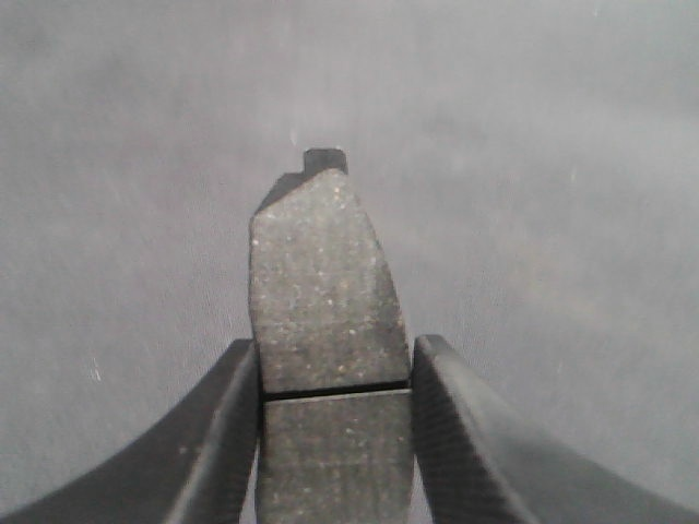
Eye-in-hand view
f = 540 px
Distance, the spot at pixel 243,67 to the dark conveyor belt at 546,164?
31.1 centimetres

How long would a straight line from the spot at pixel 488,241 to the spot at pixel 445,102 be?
18.4 centimetres

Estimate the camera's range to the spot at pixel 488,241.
44.4 centimetres

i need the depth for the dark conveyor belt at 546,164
52.2 centimetres

